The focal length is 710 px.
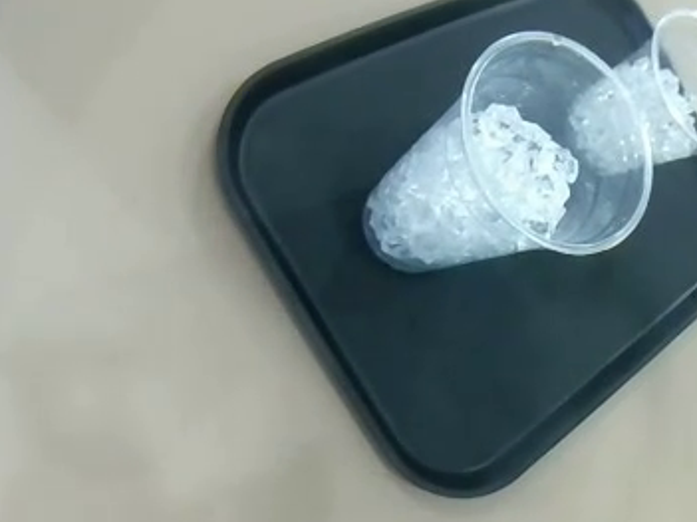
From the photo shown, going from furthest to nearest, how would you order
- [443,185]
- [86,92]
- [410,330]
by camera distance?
[410,330] → [86,92] → [443,185]

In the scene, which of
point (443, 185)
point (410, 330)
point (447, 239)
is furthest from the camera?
point (410, 330)

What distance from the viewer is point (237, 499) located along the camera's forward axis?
34.9 centimetres

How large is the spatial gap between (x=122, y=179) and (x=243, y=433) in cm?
14.4

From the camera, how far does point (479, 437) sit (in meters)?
0.398

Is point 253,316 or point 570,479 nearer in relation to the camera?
point 253,316

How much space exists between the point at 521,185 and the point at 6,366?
10.10 inches

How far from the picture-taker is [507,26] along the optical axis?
45.8 cm

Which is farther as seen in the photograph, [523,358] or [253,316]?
[523,358]

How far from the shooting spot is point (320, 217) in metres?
0.391

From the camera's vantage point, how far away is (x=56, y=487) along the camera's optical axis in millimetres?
322

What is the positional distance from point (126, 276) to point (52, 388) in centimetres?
6.6

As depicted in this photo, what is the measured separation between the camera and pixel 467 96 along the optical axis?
0.849 ft

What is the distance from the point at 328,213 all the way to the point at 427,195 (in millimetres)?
94

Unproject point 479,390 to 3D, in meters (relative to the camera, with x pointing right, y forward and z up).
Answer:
(0.075, 0.404, -0.074)

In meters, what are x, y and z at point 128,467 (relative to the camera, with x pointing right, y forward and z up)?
(-0.112, 0.335, -0.097)

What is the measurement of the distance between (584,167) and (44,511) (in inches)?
11.92

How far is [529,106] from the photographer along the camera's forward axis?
0.315m

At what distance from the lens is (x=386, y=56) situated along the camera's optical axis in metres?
0.423

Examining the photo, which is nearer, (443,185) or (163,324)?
(443,185)

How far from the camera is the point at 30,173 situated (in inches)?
13.53

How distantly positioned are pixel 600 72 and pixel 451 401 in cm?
20.3

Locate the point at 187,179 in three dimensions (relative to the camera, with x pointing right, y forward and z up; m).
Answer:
(-0.085, 0.371, 0.044)
